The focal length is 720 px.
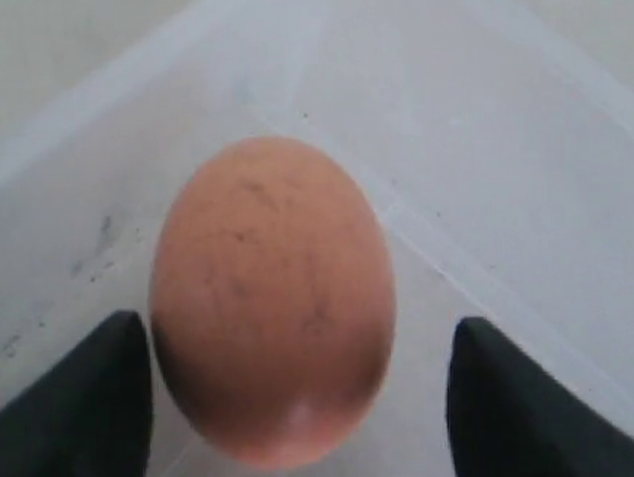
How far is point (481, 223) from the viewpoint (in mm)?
173

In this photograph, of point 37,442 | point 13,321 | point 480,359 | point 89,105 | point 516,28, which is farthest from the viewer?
point 516,28

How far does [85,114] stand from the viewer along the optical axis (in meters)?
0.160

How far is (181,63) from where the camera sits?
6.82 inches

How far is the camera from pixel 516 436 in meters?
0.090

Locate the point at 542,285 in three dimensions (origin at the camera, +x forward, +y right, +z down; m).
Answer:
(0.173, 0.053, 0.011)

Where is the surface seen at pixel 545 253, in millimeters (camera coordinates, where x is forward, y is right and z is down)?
(170, 53, 3)

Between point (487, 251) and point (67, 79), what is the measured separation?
10.7 centimetres

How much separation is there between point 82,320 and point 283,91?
77 mm

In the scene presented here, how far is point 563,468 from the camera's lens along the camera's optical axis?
3.07 inches

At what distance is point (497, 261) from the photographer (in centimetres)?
17.5

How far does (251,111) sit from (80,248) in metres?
0.055

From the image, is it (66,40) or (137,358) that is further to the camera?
(66,40)

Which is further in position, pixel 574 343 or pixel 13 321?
pixel 574 343

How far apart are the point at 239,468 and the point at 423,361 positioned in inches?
1.86

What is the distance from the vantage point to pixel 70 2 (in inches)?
6.80

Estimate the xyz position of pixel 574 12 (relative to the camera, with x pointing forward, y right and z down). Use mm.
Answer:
(240, 87, -77)

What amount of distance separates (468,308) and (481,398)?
0.238 ft

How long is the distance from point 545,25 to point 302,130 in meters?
0.103

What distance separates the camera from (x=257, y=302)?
0.368 feet

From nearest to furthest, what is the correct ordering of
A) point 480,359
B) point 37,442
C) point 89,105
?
point 37,442, point 480,359, point 89,105

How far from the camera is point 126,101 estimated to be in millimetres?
165

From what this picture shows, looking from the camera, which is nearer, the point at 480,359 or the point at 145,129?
the point at 480,359
